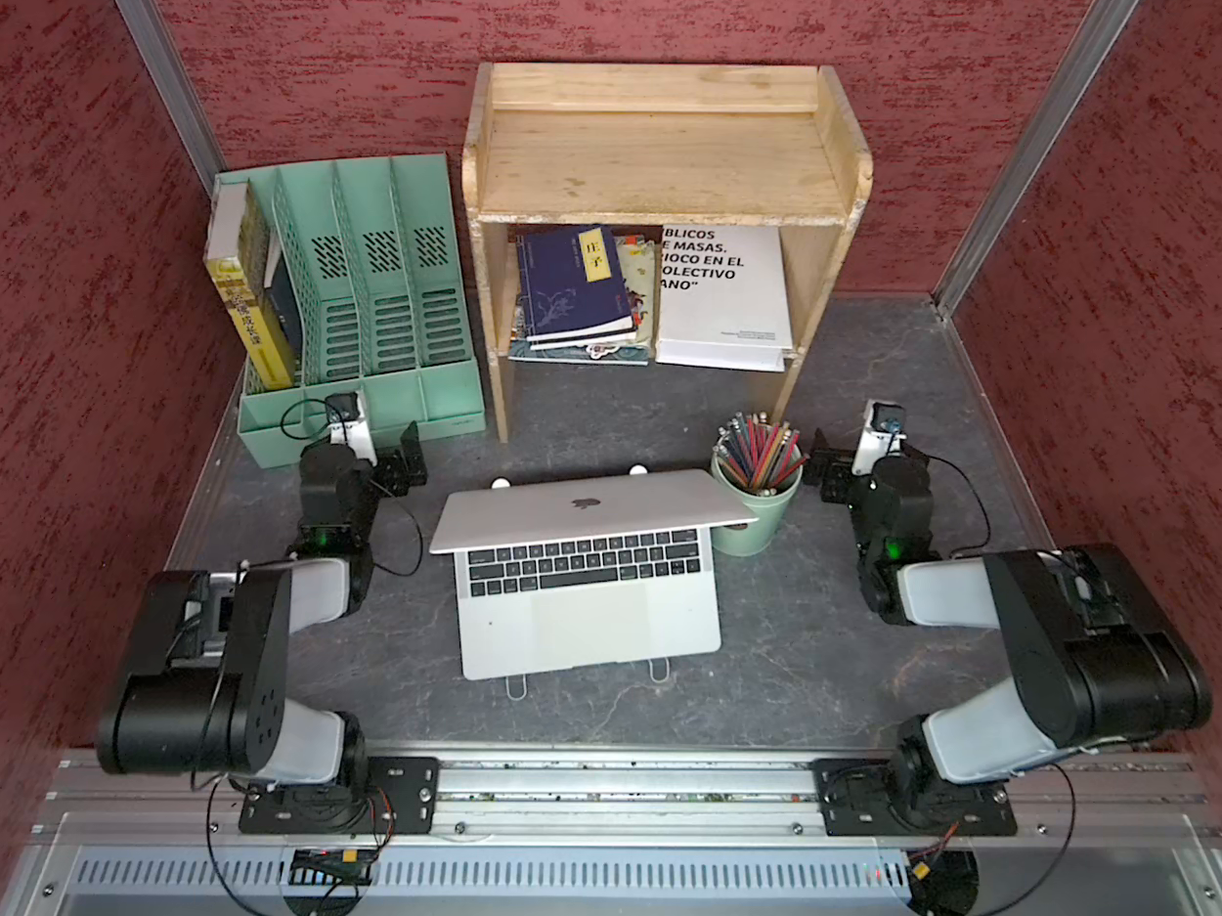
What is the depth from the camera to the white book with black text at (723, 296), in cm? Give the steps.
Real size ≈ 16.2 cm
Edges: (657, 294), (789, 299)
Size in pixels = √((789 - 657)² + (299 - 294)²) = 132 px
Focal length ≈ 710 px
Distance = focal length · real size / size in pixels = 710 · 16.2 / 132 = 87.1 cm
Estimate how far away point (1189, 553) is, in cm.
78.1
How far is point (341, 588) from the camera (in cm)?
66.6
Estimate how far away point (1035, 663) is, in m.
0.479
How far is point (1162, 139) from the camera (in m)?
0.814
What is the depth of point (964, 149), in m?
1.054
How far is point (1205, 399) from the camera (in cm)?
75.9
